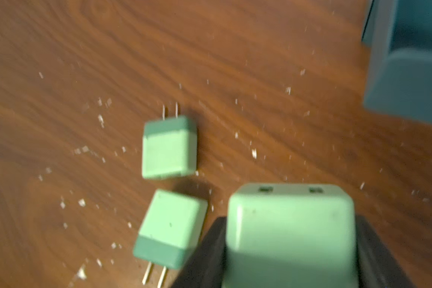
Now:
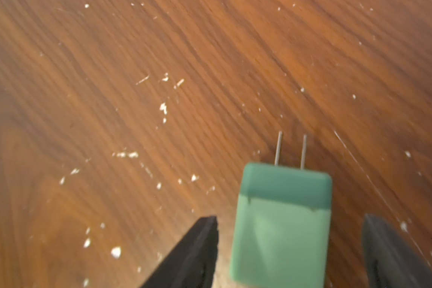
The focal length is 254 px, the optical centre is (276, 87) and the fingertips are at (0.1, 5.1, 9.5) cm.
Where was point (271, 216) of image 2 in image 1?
[159, 142]
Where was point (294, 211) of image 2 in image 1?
[170, 135]
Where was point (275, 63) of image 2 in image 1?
[164, 77]
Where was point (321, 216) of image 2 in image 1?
[183, 133]
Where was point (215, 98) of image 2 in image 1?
[132, 104]
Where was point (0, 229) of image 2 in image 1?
[1, 219]
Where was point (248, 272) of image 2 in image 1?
[149, 169]
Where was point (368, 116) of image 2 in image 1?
[215, 89]
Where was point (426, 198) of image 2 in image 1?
[246, 118]
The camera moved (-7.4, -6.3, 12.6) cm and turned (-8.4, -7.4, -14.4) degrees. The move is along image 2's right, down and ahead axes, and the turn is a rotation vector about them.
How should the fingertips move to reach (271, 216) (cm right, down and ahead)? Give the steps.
Match in image 1: (159, 142)
Lens distortion: small
Without the rotation = (159, 142) rotated by (8.4, 7.4, 14.4) degrees = (193, 78)
Disparity in y = 78 - 216 = -138 px
Pixels from centre = 78 - 87 = -9 px
Depth = (focal length × move down - pixels from centre × move ahead) / disparity = (254 × (-6.3) - (-9) × 12.6) / (-138) = (-1600.2 - (-113.4)) / (-138) = -1486.8 / (-138) = 10.8 cm
Right of the camera ≈ -0.2 cm
Down from the camera ≈ 5.2 cm
Offset = (right, down, depth) - fingertips = (-0.2, 5.2, 10.8) - (0.1, 5.1, 9.5) = (-0.3, 0.1, 1.3) cm
If I closed now, would that point be between the fingertips? maybe
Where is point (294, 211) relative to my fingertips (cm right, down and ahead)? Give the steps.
Match in image 1: (170, 135)
Lens distortion: small
Without the rotation = (170, 135) rotated by (8.4, 7.4, 14.4) degrees = (204, 74)
Disparity in y = 74 - 211 = -137 px
Pixels from centre = 74 - 87 = -13 px
Depth = (focal length × move down - pixels from centre × move ahead) / disparity = (254 × (-6.3) - (-13) × 12.6) / (-137) = (-1600.2 - (-163.8)) / (-137) = -1436.4 / (-137) = 10.5 cm
Right of the camera ≈ 0.8 cm
Down from the camera ≈ 4.8 cm
Offset = (right, down, depth) - fingertips = (0.8, 4.8, 10.5) - (0.1, 5.1, 9.5) = (0.7, -0.3, 1.0) cm
If I closed now, would that point be between the fingertips? maybe
